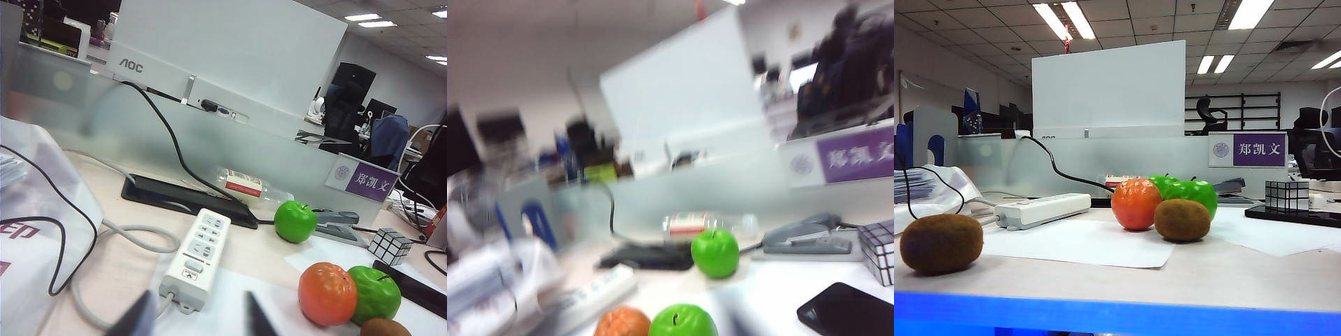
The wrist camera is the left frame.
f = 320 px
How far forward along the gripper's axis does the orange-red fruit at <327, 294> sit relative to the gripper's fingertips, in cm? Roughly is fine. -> 21 cm or so.
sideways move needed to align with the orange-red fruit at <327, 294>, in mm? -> 129 mm right to line up with the orange-red fruit at <327, 294>.
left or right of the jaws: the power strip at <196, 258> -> My answer: left.
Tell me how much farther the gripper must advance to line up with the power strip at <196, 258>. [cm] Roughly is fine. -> Around 23 cm to go.
